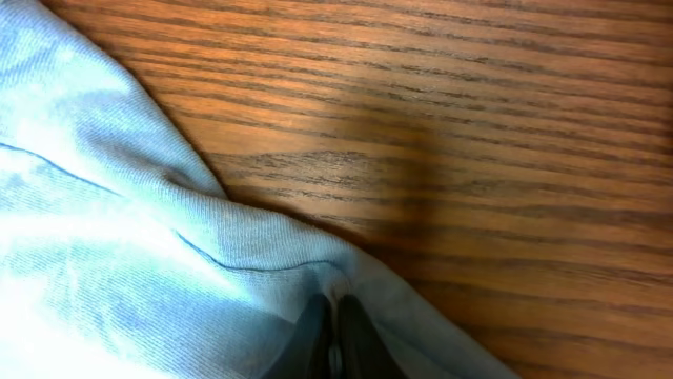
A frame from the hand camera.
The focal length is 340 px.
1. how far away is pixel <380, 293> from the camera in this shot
About 3.8 in
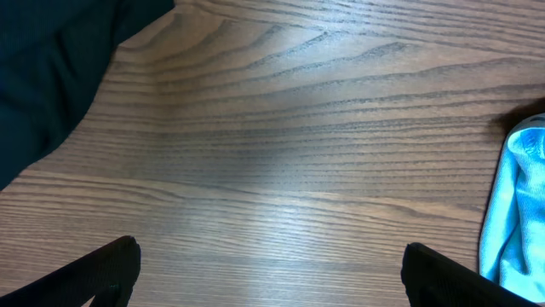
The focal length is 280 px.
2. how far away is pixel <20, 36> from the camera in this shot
About 6.0 in
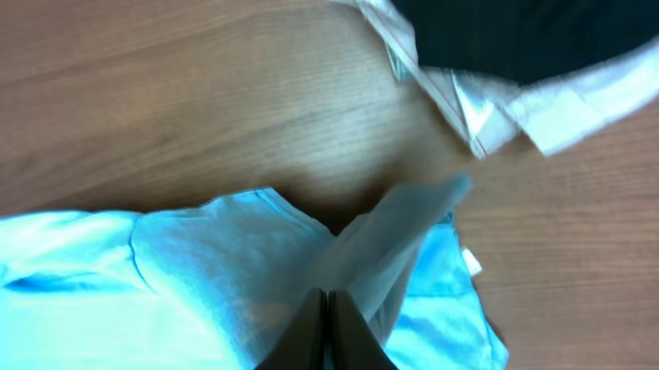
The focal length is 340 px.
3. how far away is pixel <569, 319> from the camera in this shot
About 12.7 in
